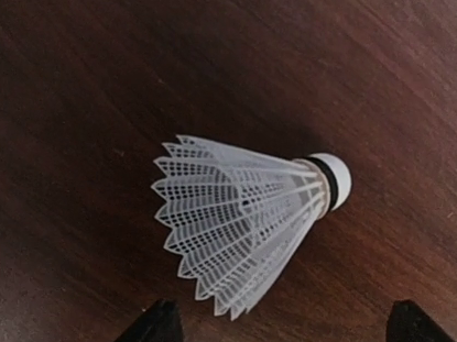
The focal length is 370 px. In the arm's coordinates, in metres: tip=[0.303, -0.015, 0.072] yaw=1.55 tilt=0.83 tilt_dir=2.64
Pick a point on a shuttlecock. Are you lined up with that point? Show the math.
Shuttlecock: at (226, 244)
Where the gripper would land if lowered vertically: (223, 292)
Gap right in the image: about 0.000 m
Gap up in the image: about 0.020 m
Image right, in the arm's axes = (cos(yaw), sin(yaw)) = (cos(1.55), sin(1.55)) = (0.021, 1.000)
Image up, in the arm's axes = (-sin(yaw), cos(yaw)) = (-1.000, 0.021)
Move = gap right * image right + gap up * image up = 0.000 * (0.021, 1.000) + 0.020 * (-1.000, 0.021) = (-0.020, 0.000) m
Goal = tip + move = (0.303, -0.015) + (-0.020, 0.000) = (0.283, -0.015) m
Distance to move = sqrt((-0.020)^2 + 0.000^2) = 0.02000 m
Lined up (within 0.02 m)? 0.02000 >= 0.02, so no
